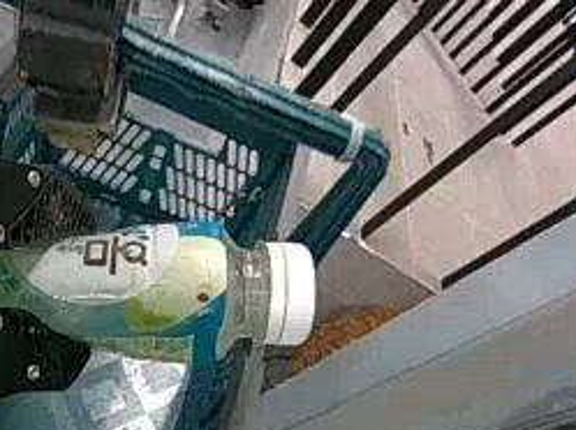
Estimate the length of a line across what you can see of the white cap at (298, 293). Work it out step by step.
Physical size ≈ 1.4 cm
Edge pixels: (271, 293), (313, 293)
Apparent size = 313 − 271 = 42 px
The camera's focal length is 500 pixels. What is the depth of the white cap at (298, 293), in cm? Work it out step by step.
Depth = focal length × physical size ÷ apparent size = 500 × 1.4 ÷ 42 = 16.7 cm
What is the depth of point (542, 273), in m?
0.223
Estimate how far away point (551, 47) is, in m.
2.950
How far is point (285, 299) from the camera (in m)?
0.160
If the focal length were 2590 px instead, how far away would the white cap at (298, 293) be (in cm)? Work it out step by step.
Depth = focal length × physical size ÷ apparent size = 2590 × 1.4 ÷ 42 = 86.3 cm
